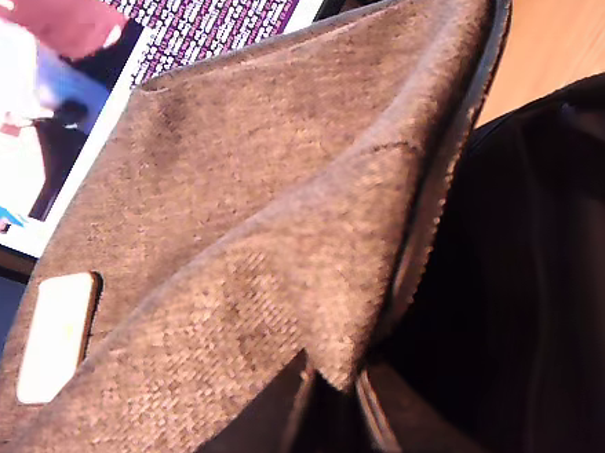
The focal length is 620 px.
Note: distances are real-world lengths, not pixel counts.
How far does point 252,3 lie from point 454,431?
48.2 cm

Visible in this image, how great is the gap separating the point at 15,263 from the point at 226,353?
17.78 inches

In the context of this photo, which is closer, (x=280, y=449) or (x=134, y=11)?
(x=280, y=449)

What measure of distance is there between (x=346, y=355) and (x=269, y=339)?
18 millimetres

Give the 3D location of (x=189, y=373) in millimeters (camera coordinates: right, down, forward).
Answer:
(-23, 29, 125)

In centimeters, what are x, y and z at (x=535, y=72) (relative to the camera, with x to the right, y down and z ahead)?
(18.3, -12.1, 49.0)

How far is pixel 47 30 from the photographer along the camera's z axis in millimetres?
474

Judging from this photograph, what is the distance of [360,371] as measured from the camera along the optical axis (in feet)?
0.379

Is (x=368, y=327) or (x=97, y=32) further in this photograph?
(x=97, y=32)

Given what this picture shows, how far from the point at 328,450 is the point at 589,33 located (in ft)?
1.456

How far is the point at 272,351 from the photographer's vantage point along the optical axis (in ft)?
0.388

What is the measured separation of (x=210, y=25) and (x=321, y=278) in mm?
439

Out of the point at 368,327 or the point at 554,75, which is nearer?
the point at 368,327

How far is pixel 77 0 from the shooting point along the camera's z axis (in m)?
0.475

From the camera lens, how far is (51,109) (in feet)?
1.614

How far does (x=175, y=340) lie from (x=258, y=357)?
21 millimetres

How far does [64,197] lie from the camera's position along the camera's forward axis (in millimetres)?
516

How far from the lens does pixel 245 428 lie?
9.5 cm

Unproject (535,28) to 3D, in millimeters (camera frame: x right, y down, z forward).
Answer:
(190, -162, 508)

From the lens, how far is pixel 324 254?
120 mm

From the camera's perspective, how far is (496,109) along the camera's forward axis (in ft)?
1.671
